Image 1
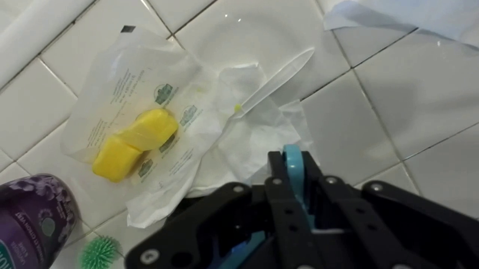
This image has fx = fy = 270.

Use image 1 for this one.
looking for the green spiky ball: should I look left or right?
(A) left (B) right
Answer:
A
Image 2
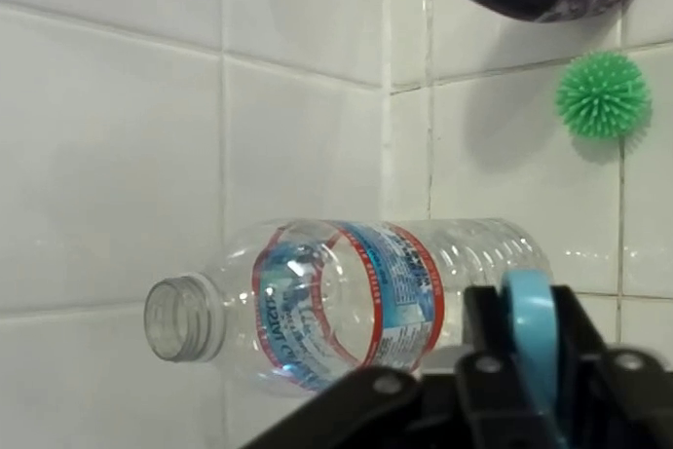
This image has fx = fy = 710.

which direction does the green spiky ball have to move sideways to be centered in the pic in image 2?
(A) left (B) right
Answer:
A
